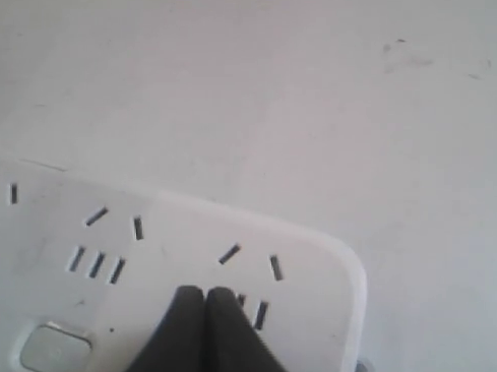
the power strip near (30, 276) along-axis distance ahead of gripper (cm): 1.6
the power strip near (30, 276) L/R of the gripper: left
